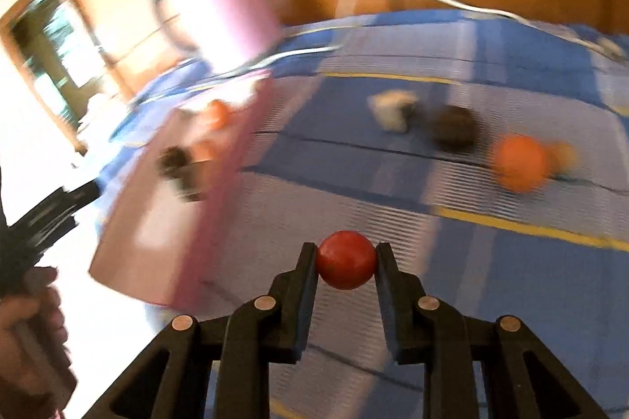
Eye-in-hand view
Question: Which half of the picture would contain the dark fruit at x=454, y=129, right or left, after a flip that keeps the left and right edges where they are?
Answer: right

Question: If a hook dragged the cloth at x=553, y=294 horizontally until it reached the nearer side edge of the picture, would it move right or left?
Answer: right

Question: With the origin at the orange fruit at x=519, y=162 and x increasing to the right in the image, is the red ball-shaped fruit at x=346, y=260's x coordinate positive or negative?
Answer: negative

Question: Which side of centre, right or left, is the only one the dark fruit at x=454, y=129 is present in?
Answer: right

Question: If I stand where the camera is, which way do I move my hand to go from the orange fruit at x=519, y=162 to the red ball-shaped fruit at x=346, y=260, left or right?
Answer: left

